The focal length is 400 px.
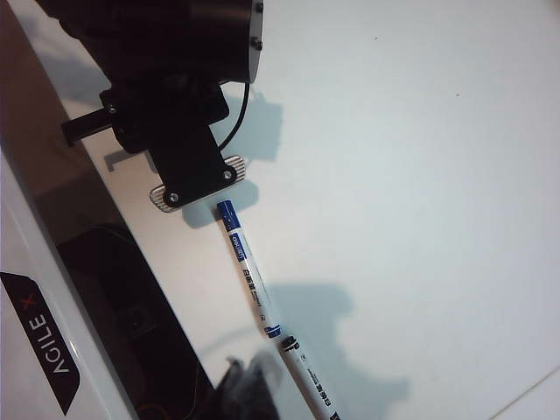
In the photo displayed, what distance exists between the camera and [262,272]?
411 mm

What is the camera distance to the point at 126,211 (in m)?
0.408

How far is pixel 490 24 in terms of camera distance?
0.496 meters

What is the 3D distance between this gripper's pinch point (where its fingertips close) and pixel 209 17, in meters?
0.190

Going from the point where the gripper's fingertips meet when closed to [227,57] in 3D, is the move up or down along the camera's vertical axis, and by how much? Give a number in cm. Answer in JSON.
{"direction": "up", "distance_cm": 12.6}

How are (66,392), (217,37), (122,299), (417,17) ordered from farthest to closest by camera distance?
(122,299) → (417,17) → (66,392) → (217,37)

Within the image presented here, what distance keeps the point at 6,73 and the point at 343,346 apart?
18.20 inches

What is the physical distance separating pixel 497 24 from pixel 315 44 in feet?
0.767

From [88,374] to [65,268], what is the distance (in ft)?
0.365

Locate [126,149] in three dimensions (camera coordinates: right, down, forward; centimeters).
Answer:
(-13.4, -5.0, 33.6)

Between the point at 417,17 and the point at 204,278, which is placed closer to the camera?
the point at 204,278

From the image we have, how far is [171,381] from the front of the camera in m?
0.931

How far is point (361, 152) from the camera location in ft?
1.470

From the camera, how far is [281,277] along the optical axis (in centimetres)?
41.2

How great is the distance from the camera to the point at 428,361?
0.411 m

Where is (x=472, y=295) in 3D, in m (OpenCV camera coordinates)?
(0.202, 0.093, 0.429)

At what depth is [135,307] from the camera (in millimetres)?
949

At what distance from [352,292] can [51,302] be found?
0.981ft

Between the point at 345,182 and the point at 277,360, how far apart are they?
19.9 centimetres

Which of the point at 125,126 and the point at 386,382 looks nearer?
the point at 125,126

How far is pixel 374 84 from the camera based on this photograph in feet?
1.528

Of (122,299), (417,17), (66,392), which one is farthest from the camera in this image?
(122,299)

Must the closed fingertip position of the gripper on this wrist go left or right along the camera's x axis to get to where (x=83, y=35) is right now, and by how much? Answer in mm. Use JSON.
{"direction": "left", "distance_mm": 107}

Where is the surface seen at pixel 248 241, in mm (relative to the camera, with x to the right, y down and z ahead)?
(-38, 35, 415)

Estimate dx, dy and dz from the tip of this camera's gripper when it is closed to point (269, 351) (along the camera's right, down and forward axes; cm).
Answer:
(-0.7, 10.5, 30.1)

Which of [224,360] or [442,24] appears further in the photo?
[442,24]

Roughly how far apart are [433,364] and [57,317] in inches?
14.87
